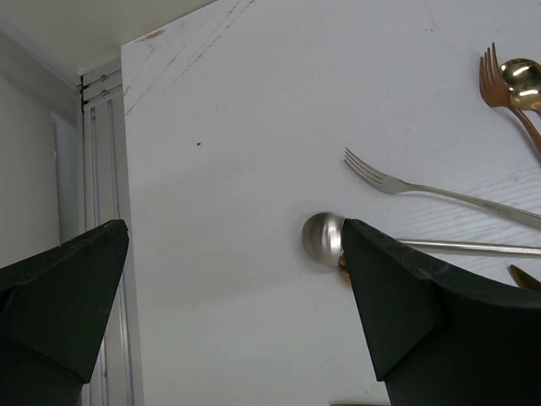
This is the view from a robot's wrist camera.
Coming at the silver spoon at (323, 228) from the same side as the gold spoon at (521, 73): is that the right or left in the camera image?
right
If this photo were mirrored by mistake, on which side of the gold spoon at (521, 73) would the silver spoon at (323, 228) appear, right or left?
right
